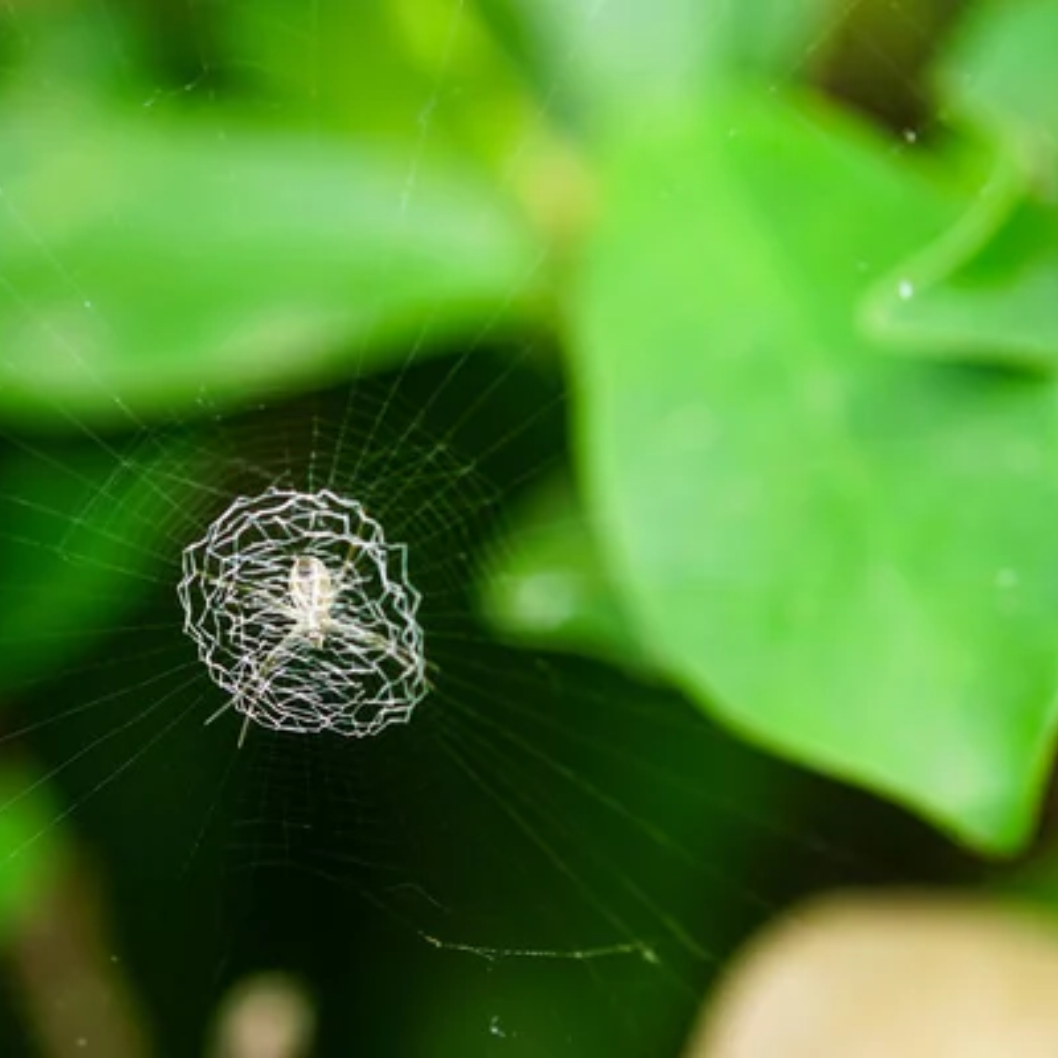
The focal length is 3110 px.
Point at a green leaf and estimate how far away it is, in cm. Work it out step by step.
Pixel: (831, 474)
Endpoints: (657, 136), (1022, 839)
Span in the image = √((1022 − 657)² + (839 − 136)²) = 792 px
Physical span ≈ 7.0 cm
Distance = focal length × physical span ÷ span in the image = 3110 × 7.0 ÷ 792 = 27.5 cm
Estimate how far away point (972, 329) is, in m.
0.267
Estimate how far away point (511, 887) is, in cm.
33.6
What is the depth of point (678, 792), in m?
0.328
